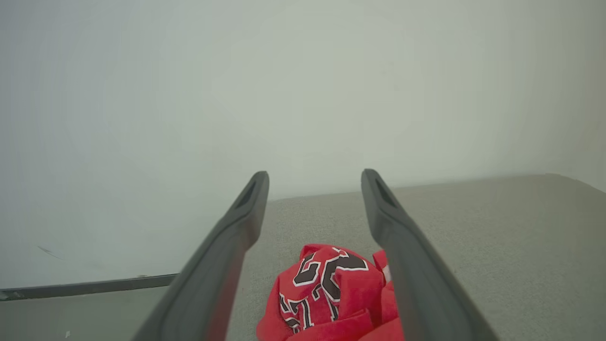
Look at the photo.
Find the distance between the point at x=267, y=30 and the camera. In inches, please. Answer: 14.0
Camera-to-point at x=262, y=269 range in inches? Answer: 12.1
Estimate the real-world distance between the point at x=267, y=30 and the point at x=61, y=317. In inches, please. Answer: 31.2
